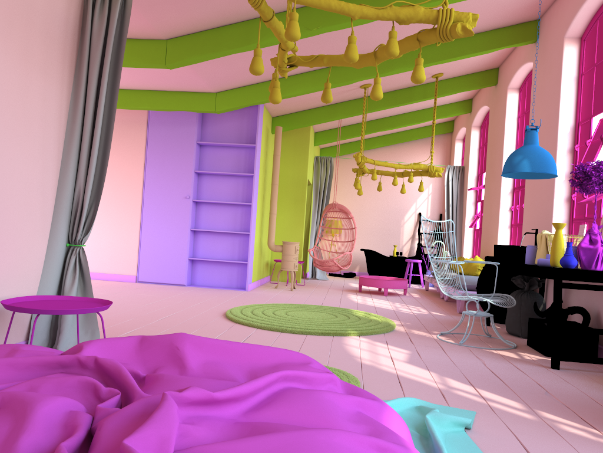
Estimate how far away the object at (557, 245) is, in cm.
455.9
